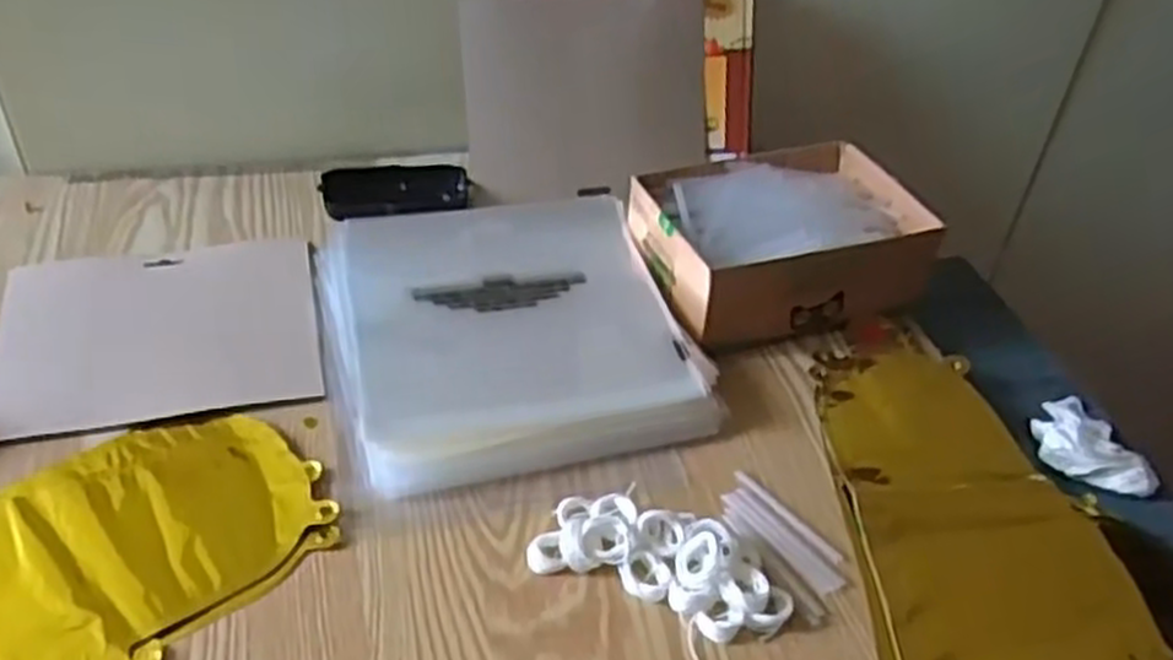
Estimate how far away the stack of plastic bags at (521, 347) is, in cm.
63.7
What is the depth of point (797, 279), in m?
0.657
